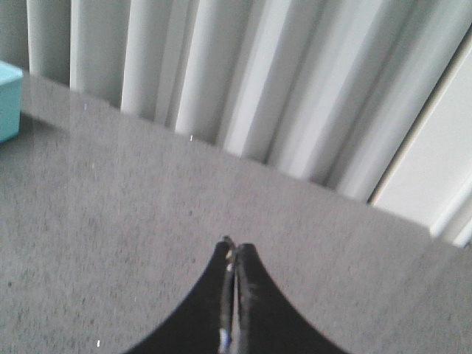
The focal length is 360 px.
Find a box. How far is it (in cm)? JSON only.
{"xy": [10, 74], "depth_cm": 54.6}
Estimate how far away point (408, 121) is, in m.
0.61
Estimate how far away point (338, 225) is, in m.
0.62
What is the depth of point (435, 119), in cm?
59.4
